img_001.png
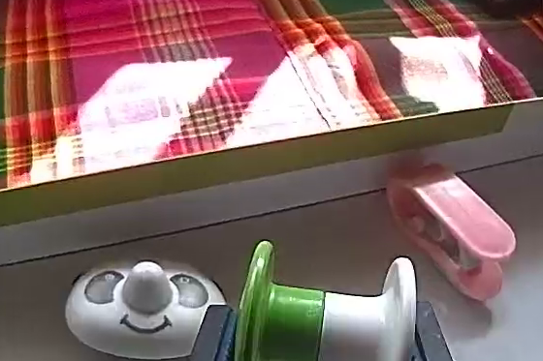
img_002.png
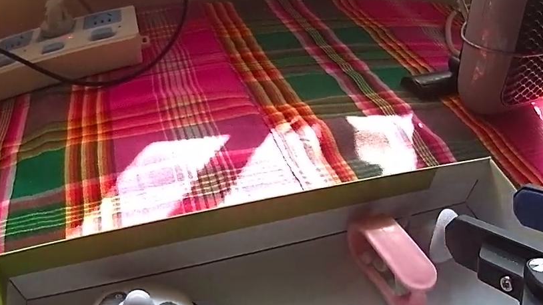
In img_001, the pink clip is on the right.
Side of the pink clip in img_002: right.
